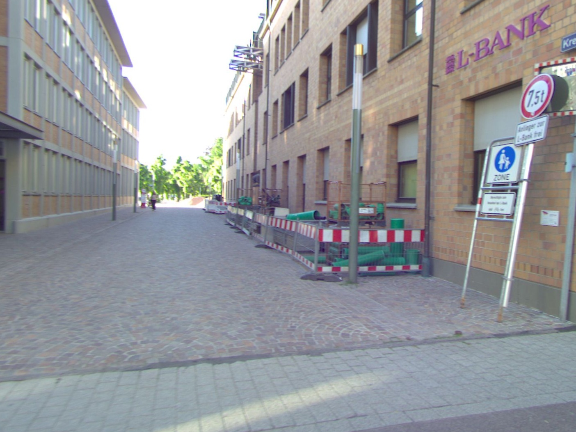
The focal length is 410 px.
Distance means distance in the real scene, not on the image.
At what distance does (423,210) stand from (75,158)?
21.0 m

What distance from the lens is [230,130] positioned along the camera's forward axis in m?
49.5

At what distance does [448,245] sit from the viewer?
27.3 feet

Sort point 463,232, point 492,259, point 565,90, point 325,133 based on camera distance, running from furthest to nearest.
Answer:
point 325,133, point 463,232, point 492,259, point 565,90

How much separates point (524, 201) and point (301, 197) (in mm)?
13613

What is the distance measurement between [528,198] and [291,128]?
611 inches

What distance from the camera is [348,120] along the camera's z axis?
44.1 feet

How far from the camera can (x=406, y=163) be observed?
36.0 feet

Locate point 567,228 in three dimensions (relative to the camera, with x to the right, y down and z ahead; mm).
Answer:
(3978, 170, 5718)

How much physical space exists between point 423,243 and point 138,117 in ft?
170

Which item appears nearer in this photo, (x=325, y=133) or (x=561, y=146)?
(x=561, y=146)

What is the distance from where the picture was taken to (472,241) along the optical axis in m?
7.60

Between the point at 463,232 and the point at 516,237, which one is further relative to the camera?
the point at 463,232

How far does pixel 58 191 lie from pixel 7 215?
5.07 metres

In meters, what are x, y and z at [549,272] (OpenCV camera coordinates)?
(4.18, 0.87, 6.44)

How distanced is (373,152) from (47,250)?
9.30 metres

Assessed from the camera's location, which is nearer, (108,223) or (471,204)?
(471,204)

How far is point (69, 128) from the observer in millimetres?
22128

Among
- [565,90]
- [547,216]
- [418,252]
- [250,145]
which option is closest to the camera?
[565,90]

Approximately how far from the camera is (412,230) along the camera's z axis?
8.61 meters

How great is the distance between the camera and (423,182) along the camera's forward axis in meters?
9.23

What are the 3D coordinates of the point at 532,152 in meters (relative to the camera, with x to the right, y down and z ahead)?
(3.76, -0.95, 6.17)

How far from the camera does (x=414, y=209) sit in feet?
31.2
